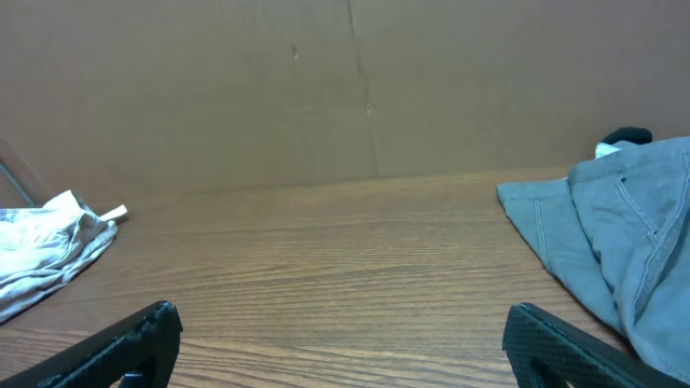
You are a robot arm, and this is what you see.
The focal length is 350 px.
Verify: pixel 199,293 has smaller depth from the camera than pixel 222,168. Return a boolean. true
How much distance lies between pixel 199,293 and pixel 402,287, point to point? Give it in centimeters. roughly 24.9 cm
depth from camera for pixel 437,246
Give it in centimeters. roughly 43.2 cm
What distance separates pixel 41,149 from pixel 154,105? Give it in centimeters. roughly 34.9 cm
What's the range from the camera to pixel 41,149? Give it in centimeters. roughly 78.4 cm
